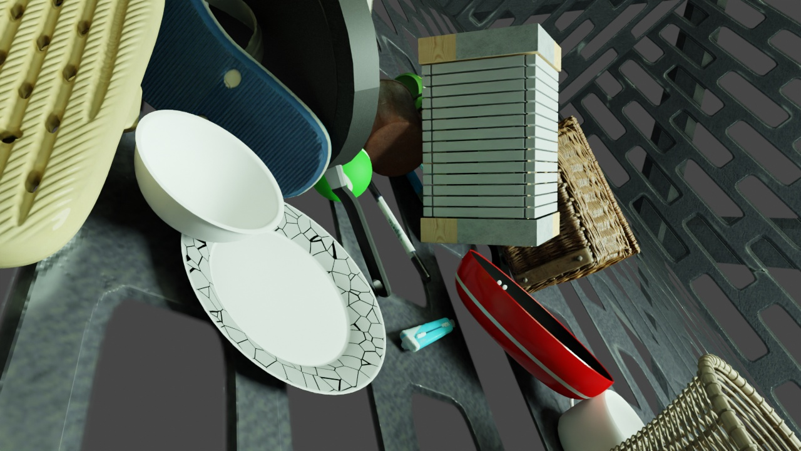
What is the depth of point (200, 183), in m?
0.374
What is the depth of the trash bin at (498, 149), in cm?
73.1
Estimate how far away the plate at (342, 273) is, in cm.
44.5
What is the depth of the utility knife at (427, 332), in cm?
56.8
